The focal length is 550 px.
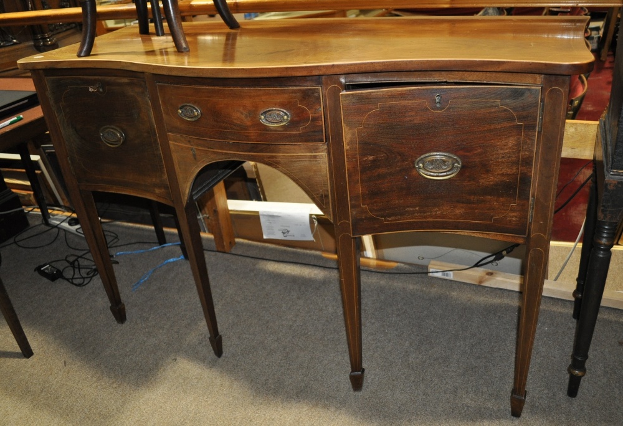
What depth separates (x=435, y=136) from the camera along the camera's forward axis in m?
0.95

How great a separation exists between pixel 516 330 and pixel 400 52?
902 mm

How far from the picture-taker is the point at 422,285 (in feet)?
5.58

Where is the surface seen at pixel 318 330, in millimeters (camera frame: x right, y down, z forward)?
(19, 335, 1571)

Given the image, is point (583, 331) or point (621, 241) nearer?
point (583, 331)

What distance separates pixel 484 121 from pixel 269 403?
2.81ft

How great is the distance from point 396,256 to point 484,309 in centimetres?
34

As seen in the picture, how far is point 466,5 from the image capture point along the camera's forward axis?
1.35 metres

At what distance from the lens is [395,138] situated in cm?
97

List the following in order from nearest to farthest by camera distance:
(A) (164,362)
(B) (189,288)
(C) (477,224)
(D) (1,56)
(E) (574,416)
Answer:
(C) (477,224) < (E) (574,416) < (A) (164,362) < (B) (189,288) < (D) (1,56)

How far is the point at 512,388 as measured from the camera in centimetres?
131

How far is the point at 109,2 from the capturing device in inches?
89.0

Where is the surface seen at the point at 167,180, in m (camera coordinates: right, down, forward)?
(-0.33, -0.07, 1.25)

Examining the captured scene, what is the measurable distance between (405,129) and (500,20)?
39 cm

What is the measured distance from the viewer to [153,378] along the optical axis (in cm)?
147

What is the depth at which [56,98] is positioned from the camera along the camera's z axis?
1277 mm

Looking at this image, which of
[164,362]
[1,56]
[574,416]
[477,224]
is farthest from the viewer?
[1,56]

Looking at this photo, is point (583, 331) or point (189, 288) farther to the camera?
point (189, 288)

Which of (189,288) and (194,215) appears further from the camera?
(189,288)

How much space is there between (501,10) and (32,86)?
2375 millimetres

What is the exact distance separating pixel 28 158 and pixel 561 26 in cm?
184

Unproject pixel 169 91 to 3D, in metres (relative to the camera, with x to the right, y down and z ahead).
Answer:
(-0.28, -0.24, 1.09)

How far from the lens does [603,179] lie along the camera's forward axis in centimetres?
99
